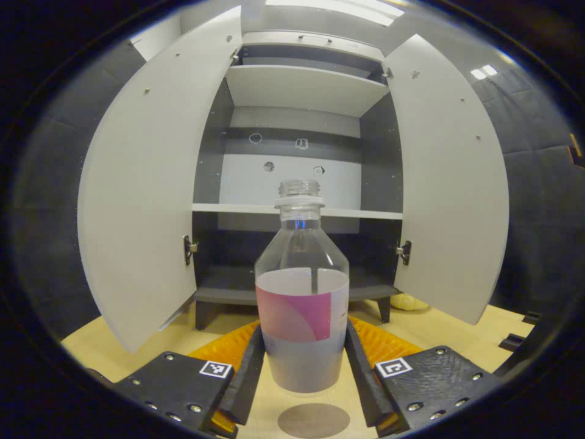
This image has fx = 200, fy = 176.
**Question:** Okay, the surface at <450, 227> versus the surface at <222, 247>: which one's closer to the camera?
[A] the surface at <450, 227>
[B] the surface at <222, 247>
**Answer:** A

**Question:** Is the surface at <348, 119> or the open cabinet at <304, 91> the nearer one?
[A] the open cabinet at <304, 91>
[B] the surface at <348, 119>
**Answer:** A

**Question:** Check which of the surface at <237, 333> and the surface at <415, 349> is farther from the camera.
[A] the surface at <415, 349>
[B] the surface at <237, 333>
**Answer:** B

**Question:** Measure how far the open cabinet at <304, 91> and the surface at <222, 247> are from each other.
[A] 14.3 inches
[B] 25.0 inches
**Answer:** B

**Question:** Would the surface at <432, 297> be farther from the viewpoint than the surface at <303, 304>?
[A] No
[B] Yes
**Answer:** B

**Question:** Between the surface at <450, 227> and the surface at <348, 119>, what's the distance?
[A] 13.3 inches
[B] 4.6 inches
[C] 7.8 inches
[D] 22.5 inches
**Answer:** D

